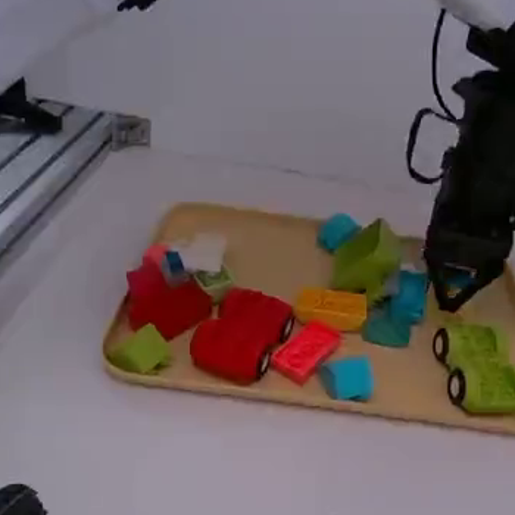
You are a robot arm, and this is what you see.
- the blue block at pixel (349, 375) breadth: 3.9 cm
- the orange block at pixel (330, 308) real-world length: 6.1 cm
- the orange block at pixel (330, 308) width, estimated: 3.6 cm
